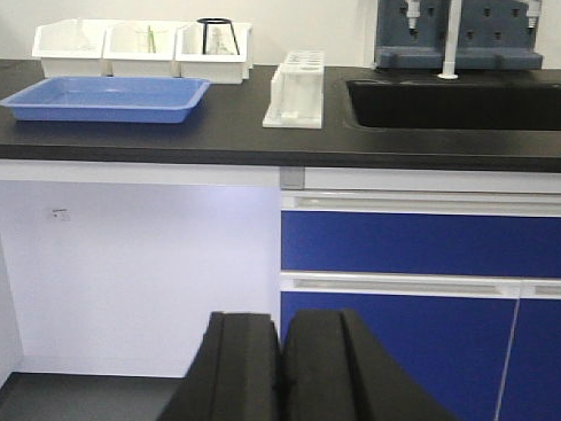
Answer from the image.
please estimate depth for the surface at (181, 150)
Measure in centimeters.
Depth: 84.7 centimeters.
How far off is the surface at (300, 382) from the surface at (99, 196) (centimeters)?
approx 127.2 centimeters
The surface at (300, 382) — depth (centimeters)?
I'd estimate 9.3 centimeters.
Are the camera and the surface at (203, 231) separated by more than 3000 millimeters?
No
